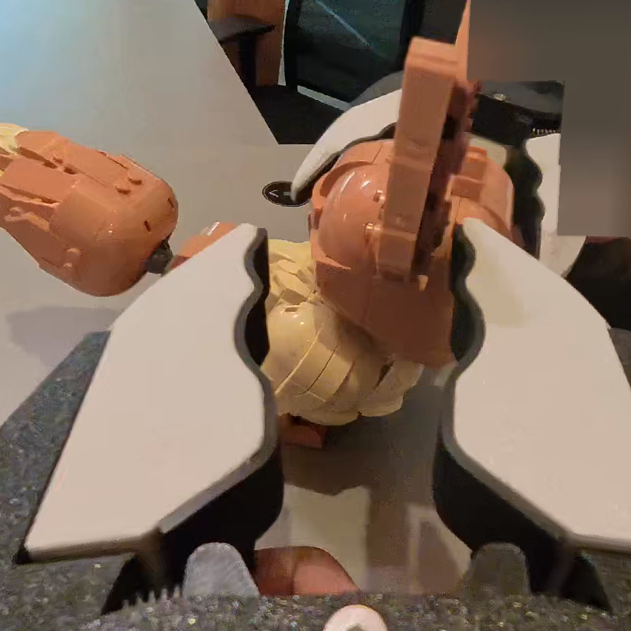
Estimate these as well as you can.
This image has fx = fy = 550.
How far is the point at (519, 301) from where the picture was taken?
~10 centimetres

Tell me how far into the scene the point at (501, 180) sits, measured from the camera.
~16 centimetres

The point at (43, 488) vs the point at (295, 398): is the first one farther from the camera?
no

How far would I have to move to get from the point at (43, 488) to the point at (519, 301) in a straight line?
~8 centimetres

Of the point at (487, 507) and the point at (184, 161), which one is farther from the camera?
the point at (184, 161)

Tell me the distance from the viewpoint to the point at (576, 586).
~6 centimetres

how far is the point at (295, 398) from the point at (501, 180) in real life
~10 centimetres

